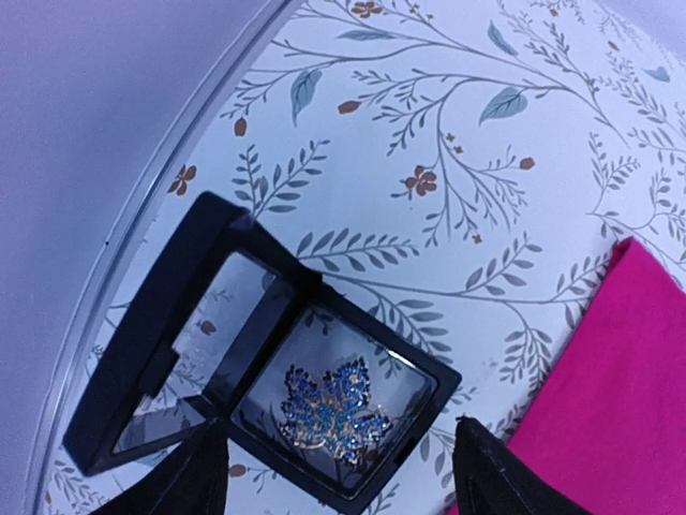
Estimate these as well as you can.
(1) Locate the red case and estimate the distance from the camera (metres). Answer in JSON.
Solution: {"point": null, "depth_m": null}
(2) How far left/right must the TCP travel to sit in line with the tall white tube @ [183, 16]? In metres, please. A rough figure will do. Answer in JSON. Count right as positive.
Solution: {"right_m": null}
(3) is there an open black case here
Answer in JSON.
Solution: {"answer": true}
